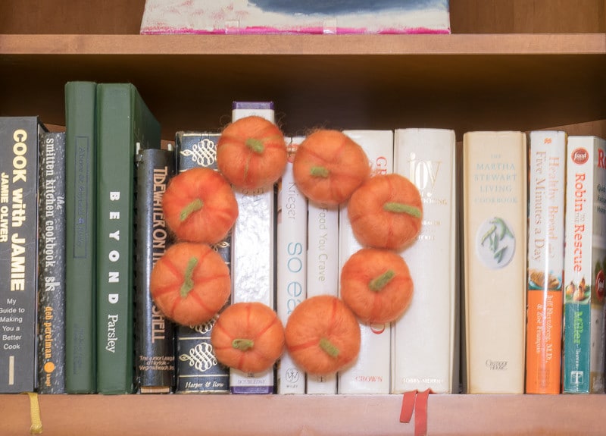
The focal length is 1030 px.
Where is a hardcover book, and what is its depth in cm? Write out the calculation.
Location: (80, 236)
Endpoints: (80, 82), (80, 391)
Apparent size = 391 - 82 = 309 px
True size ~ 28.5 cm
Distance from the camera = focal length * true size / apparent size = 1030 * 28.5 / 309 = 95.0 cm
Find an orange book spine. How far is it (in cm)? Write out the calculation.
Location: (546, 261)
Endpoints: (541, 393), (548, 131)
Apparent size = sqrt((548 - 541)**2 + (393 - 131)**2) = 262 px
True size ~ 24.3 cm
Distance from the camera = focal length * true size / apparent size = 1030 * 24.3 / 262 = 95.5 cm
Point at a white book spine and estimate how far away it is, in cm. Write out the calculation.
Location: (252, 255)
Endpoints: (252, 391), (254, 105)
Apparent size = sqrt((254 - 252)**2 + (391 - 105)**2) = 286 px
True size ~ 26.9 cm
Distance from the camera = focal length * true size / apparent size = 1030 * 26.9 / 286 = 96.9 cm
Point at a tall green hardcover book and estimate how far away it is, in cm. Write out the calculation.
Location: (117, 229)
Endpoints: (113, 393), (122, 83)
Apparent size = sqrt((122 - 113)**2 + (393 - 83)**2) = 310 px
True size ~ 28.6 cm
Distance from the camera = focal length * true size / apparent size = 1030 * 28.6 / 310 = 95.0 cm
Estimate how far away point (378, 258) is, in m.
0.925
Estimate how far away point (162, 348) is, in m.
0.949
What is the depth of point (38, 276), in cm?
95.1
